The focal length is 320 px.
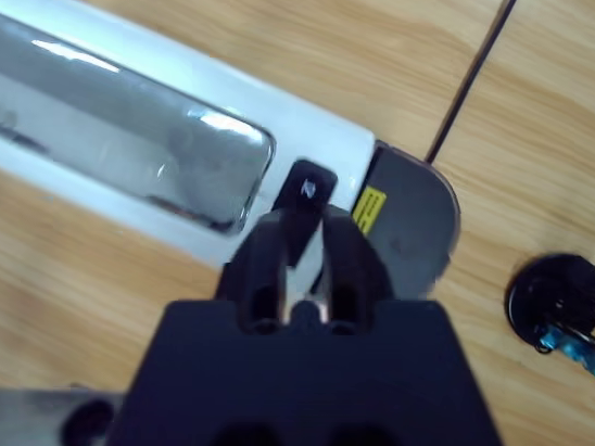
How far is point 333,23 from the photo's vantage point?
0.333 meters

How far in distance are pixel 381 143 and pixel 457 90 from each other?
0.707 feet

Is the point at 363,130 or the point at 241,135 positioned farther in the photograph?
the point at 363,130

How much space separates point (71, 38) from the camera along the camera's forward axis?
140mm

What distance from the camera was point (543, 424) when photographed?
0.372m

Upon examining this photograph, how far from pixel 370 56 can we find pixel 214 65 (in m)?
0.237

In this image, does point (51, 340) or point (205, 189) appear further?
point (51, 340)

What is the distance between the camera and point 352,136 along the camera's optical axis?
0.148 meters

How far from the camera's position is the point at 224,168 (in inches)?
5.38

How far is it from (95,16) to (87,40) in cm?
1.9

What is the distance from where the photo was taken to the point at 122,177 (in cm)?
14.2

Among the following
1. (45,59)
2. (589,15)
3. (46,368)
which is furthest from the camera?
(46,368)

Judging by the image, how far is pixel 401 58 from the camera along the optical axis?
0.333 metres

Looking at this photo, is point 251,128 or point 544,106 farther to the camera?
point 544,106

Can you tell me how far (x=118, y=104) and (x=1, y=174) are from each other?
0.352 metres

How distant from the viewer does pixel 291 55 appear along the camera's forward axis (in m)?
0.339

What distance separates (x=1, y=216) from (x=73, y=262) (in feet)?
0.324

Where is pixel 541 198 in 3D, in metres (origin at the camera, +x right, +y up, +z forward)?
(0.265, 0.027, 0.343)

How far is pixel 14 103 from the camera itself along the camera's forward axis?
13.9 centimetres

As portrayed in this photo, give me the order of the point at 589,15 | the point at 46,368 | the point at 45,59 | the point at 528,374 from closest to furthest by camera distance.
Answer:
1. the point at 45,59
2. the point at 589,15
3. the point at 528,374
4. the point at 46,368

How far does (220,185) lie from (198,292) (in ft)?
0.885

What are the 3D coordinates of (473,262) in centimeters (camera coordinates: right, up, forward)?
(19.7, -4.4, 35.5)

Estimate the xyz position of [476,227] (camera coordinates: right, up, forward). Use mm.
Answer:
(197, -5, 350)
